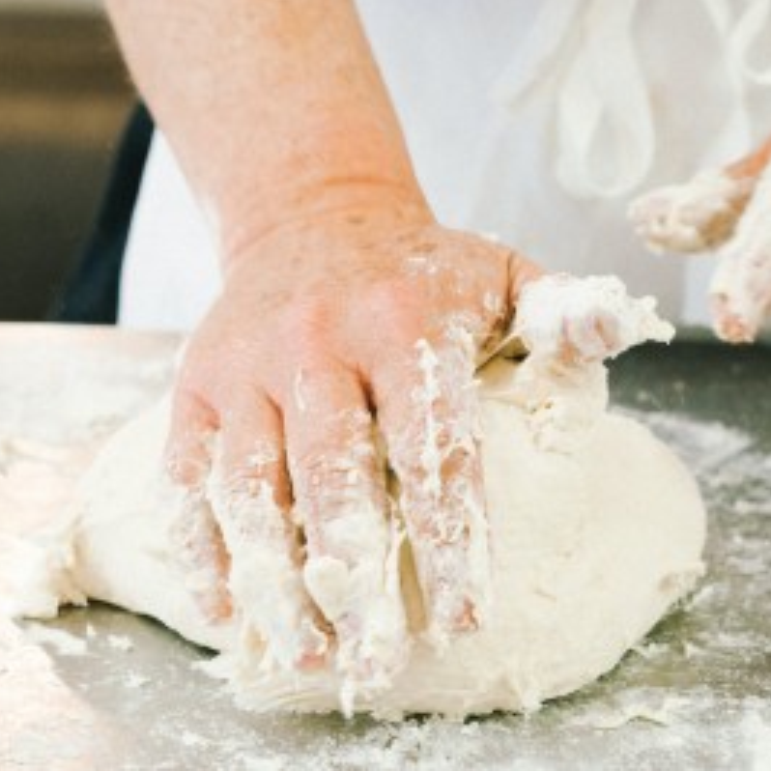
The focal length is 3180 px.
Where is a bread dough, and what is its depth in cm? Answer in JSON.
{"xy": [546, 552], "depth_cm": 129.0}
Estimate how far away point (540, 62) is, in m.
1.584
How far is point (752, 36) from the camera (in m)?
1.561
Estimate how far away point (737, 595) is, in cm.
134.0
